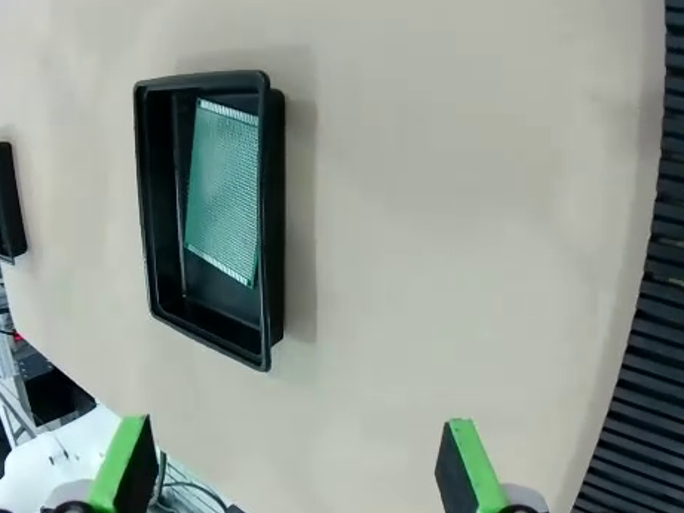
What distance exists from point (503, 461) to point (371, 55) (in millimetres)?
233

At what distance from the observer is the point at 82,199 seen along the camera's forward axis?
0.52 m

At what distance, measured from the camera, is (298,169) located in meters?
0.32

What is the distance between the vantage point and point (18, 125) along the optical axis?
603 millimetres

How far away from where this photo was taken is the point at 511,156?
0.24m

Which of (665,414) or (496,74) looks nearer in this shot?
(665,414)

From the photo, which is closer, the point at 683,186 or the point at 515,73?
the point at 683,186

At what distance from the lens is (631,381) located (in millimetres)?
204

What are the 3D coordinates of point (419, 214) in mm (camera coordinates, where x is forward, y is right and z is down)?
(275, 41, -22)

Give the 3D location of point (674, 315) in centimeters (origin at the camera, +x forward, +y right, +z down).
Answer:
(18.4, 13.5, 2.1)

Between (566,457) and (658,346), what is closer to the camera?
(658,346)

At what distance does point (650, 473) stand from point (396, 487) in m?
0.17

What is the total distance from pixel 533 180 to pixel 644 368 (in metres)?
0.10

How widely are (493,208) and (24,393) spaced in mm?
2774

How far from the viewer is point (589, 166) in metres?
0.21

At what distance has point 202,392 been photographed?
0.45 meters

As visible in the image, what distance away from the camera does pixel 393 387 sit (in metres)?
0.31

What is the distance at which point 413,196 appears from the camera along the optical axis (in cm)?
27.5

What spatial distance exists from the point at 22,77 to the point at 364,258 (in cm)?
54.5

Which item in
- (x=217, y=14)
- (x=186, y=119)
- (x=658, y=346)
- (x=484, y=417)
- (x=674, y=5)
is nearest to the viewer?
(x=674, y=5)

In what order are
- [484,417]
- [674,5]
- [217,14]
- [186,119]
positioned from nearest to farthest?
1. [674,5]
2. [484,417]
3. [217,14]
4. [186,119]

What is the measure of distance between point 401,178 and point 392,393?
0.424 ft

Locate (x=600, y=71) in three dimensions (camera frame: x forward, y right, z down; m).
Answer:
(0.201, 0.112, -0.080)
